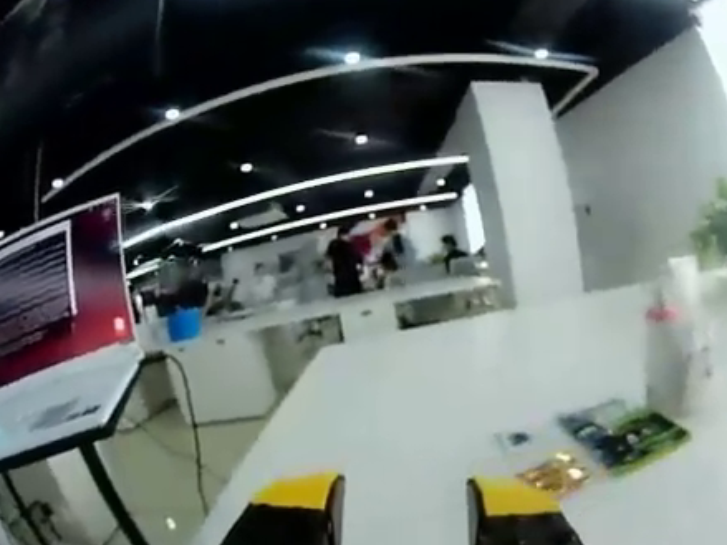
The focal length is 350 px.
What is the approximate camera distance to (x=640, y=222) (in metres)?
2.336

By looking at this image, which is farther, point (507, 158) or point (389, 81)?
point (389, 81)

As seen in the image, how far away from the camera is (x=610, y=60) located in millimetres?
2124

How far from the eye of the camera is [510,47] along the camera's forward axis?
2335mm

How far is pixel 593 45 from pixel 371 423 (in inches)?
131.32

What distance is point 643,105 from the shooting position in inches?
77.26

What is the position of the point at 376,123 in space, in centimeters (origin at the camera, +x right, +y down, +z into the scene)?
(11.4, -177.3, 390.8)

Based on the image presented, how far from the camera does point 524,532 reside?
6.1 cm

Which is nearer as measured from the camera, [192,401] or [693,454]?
[693,454]

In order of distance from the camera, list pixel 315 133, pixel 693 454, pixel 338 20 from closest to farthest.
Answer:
pixel 693 454 → pixel 338 20 → pixel 315 133

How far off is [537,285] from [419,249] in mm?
2198

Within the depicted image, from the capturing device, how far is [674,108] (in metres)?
1.624

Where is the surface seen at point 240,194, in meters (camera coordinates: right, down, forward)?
(-1.890, -1.221, 5.093)

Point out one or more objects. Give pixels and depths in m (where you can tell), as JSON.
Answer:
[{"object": "stand", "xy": [116, 504]}, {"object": "packet", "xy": [625, 434], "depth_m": 0.275}]

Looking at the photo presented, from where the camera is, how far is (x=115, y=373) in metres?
0.319

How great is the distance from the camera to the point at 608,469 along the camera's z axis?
238 millimetres

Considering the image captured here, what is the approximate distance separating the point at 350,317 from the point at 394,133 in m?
2.699

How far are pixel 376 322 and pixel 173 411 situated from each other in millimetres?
2474
